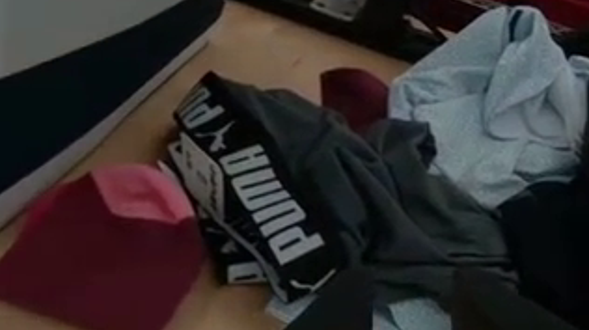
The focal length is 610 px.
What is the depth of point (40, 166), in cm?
30.3
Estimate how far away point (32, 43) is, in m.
0.24
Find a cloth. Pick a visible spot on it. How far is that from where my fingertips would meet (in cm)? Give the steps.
Where the fingertips would meet: pixel (414, 299), depth ≈ 11.0 cm
Cloth: pixel (107, 224), depth ≈ 29.8 cm
Forward = object depth − fingertip depth = 29.8 − 11.0 = 18.8 cm
Right of the fingertips ≈ -13.5 cm
Down from the fingertips ≈ -0.4 cm
Distance = √(forward² + right² + down²) = √(18.8² + (-13.5)² + (-0.4)²) = 23.1 cm
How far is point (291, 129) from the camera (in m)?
0.35
